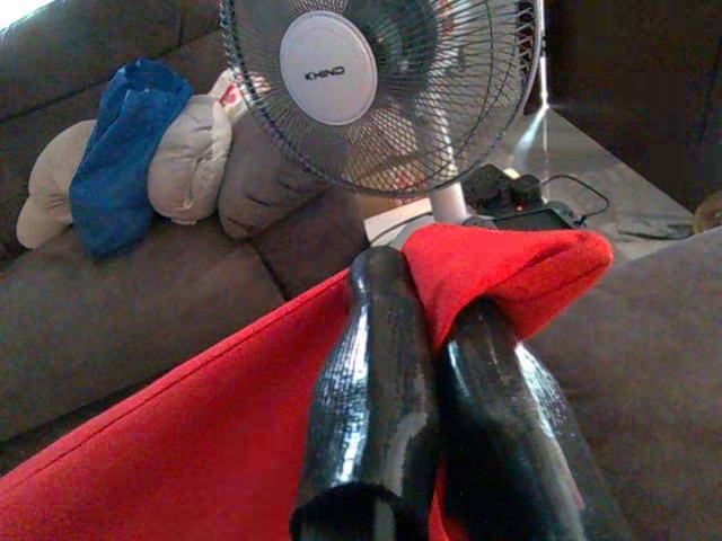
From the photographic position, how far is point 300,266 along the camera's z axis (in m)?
0.860

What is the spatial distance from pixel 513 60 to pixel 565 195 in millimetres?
824

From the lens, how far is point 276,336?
0.094 metres

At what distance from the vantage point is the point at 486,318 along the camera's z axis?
63 mm

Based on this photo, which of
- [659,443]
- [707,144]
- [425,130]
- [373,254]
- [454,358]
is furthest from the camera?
[707,144]

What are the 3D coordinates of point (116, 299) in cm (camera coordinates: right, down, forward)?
(-43.3, 5.9, 82.2)

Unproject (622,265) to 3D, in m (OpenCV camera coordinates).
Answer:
(0.212, -0.001, 0.366)

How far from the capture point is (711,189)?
918mm

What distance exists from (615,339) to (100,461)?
0.319 meters

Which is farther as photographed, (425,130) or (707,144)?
(707,144)

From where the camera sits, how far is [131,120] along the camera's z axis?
2.546ft

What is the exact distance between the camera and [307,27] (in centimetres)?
39.5

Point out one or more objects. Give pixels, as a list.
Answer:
- red fabric (203, 451)

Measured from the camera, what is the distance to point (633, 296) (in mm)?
332

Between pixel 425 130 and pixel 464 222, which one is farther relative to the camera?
pixel 464 222

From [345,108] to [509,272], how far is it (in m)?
0.386

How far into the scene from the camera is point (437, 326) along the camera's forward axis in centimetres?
6.5
